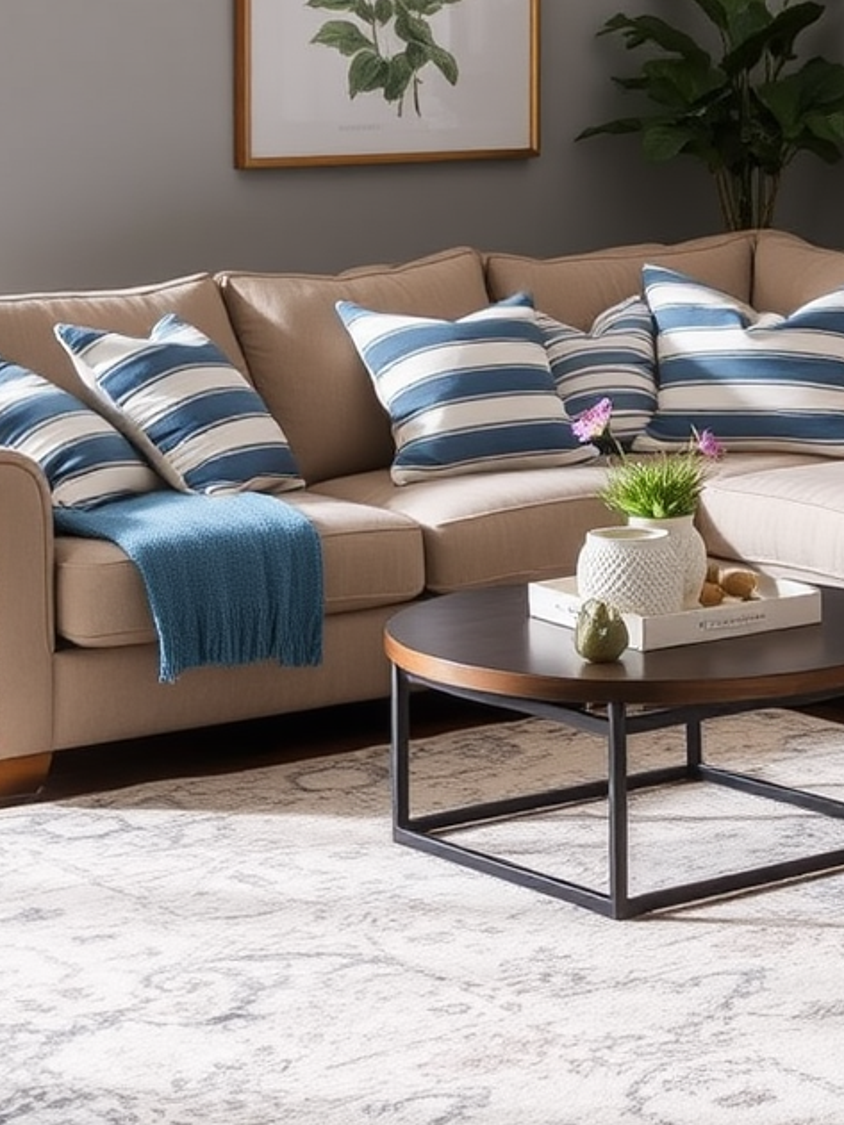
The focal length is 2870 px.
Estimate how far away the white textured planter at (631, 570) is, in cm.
461.7
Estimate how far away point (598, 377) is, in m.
6.293
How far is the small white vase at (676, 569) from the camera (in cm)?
466.4
